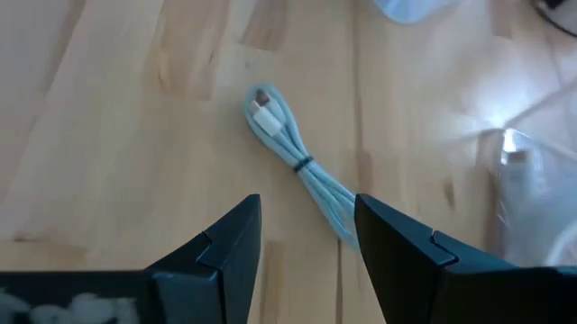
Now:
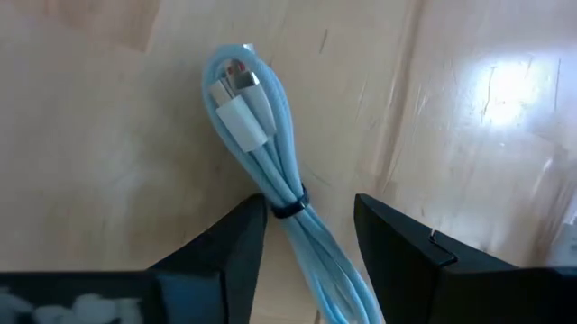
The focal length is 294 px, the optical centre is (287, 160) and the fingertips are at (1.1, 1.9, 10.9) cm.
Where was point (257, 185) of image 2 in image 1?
[280, 156]
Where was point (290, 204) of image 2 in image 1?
[301, 160]
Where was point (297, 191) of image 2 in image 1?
[304, 154]
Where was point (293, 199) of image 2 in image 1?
[302, 157]
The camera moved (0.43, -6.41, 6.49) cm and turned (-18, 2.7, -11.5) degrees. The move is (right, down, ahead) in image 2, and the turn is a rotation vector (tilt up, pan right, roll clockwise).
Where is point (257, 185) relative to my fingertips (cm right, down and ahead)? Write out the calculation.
In image 1: (280, 156)
Lens distortion: small
Corrected for the turn = (280, 156) rotated by (18, -2.7, 11.5) degrees = (276, 58)
Disparity in y = 58 - 185 = -127 px
Pixels from centre = 58 - 160 = -102 px
Depth = (focal length * move down - pixels from centre * move ahead) / disparity = (294 * (-6.41) - (-102) * 6.49) / (-127) = (-1884.54 - (-661.98)) / (-127) = -1222.56 / (-127) = 9.6 cm
Right of the camera = (x - centre x) * depth / focal length = (257 - 287) * 9.6 / 294 = -1.0 cm
Down from the camera = (y - centre y) * depth / focal length = (185 - 160) * 9.6 / 294 = 0.8 cm
From the fingertips = (right, down, depth) - fingertips = (-1.0, 0.8, 9.6) - (1.1, 1.9, 10.9) = (-2.1, -1.1, -1.3) cm
If I closed now, would that point be between the fingertips? maybe
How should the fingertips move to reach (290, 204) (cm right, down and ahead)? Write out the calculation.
In image 1: (301, 160)
Lens distortion: small
Corrected for the turn = (301, 160) rotated by (18, -2.7, 11.5) degrees = (297, 67)
Disparity in y = 67 - 204 = -137 px
Pixels from centre = 67 - 160 = -93 px
Depth = (focal length * move down - pixels from centre * move ahead) / disparity = (294 * (-6.41) - (-93) * 6.49) / (-137) = (-1884.54 - (-603.57)) / (-137) = -1280.97 / (-137) = 9.4 cm
Right of the camera = (x - centre x) * depth / focal length = (290 - 287) * 9.4 / 294 = 0.1 cm
Down from the camera = (y - centre y) * depth / focal length = (204 - 160) * 9.4 / 294 = 1.4 cm
From the fingertips = (right, down, depth) - fingertips = (0.1, 1.4, 9.4) - (1.1, 1.9, 10.9) = (-1.0, -0.5, -1.5) cm
If I closed now, would that point be between the fingertips? yes
